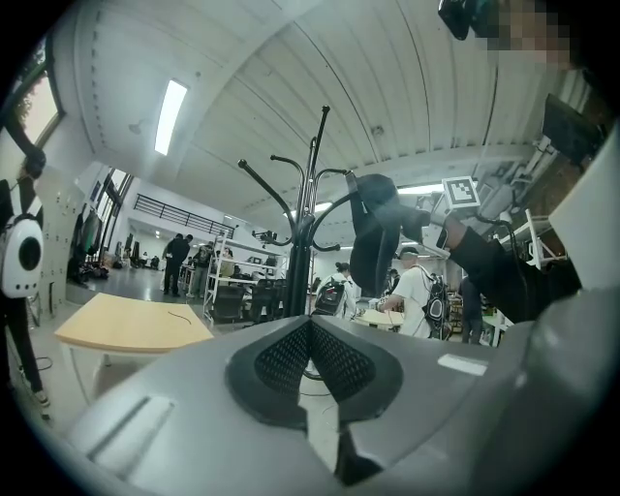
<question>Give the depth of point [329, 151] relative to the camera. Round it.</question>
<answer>Somewhere near 1.7 m.</answer>
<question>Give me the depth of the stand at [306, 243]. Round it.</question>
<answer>The camera is 0.4 m from the stand at [306, 243].</answer>
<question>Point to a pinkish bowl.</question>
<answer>This image doesn't seem to have a pinkish bowl in it.</answer>
